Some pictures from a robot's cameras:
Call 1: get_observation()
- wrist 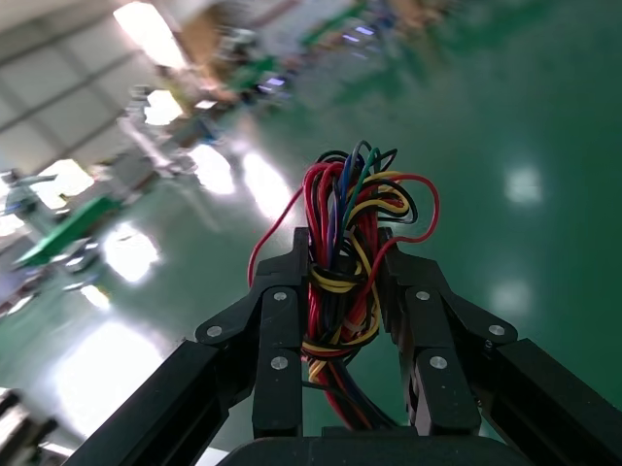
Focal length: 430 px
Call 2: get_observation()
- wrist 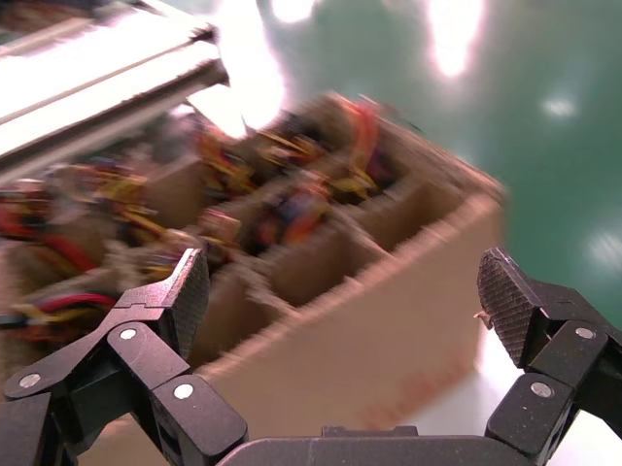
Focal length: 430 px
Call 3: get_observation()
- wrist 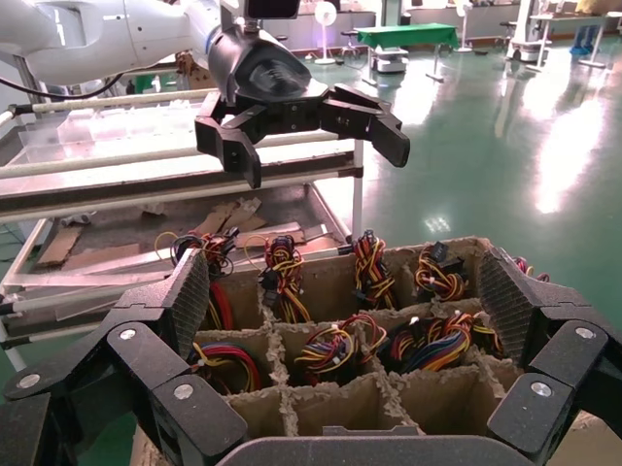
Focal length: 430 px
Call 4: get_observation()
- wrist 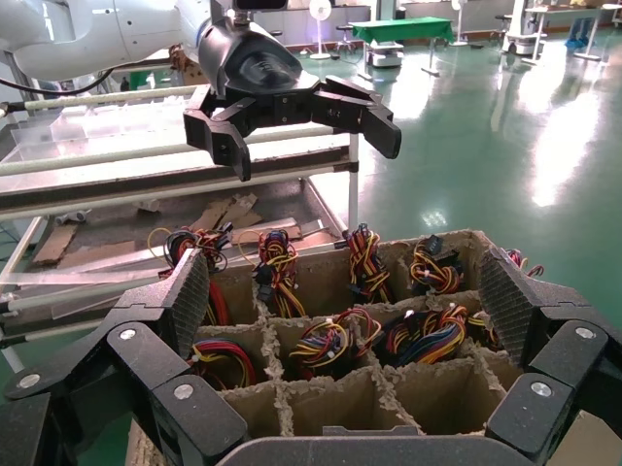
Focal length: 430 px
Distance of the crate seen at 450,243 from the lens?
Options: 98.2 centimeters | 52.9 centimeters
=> 52.9 centimeters
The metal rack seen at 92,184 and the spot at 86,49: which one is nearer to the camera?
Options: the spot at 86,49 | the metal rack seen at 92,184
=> the spot at 86,49
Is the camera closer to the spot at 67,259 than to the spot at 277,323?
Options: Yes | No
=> No
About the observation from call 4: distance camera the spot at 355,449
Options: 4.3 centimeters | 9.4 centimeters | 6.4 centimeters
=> 6.4 centimeters
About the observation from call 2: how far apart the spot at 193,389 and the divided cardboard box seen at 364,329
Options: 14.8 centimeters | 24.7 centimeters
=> 24.7 centimeters
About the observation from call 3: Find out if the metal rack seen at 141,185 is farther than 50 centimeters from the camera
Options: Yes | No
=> Yes
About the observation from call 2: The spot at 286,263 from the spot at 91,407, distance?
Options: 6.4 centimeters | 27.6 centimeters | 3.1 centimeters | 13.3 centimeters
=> 27.6 centimeters
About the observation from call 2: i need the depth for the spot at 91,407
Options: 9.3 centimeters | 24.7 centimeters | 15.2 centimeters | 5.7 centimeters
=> 9.3 centimeters
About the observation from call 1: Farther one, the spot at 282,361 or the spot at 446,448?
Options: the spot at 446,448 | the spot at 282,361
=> the spot at 282,361
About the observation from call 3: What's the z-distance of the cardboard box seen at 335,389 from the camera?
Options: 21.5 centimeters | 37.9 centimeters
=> 37.9 centimeters
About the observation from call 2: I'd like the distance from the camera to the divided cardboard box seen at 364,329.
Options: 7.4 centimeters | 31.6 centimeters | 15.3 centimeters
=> 31.6 centimeters
